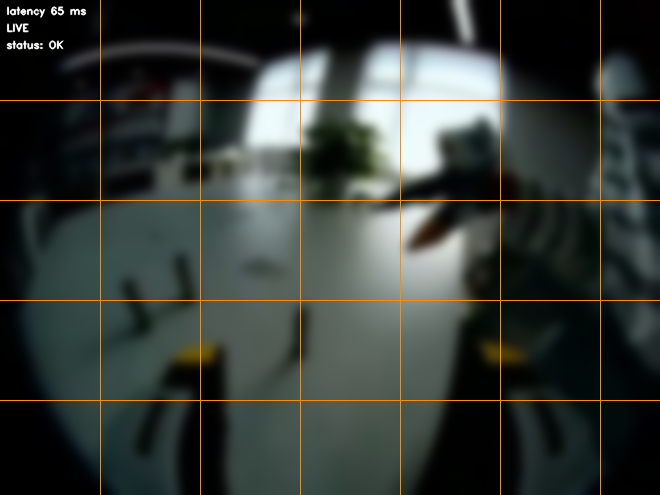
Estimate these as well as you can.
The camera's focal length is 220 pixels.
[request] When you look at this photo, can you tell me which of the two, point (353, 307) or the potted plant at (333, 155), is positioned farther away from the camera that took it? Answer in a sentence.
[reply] My answer is the potted plant at (333, 155).
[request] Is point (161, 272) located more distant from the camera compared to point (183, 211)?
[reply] No.
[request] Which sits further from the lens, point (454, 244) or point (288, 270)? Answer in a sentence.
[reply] Point (454, 244) is further.
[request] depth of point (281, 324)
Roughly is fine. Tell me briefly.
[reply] Roughly 249mm from the viewpoint.
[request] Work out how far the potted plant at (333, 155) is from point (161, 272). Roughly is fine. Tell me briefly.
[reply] Around 736mm.
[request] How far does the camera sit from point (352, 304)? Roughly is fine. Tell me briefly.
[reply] 313mm or so.
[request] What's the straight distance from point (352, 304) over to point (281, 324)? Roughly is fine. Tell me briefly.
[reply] About 110mm.
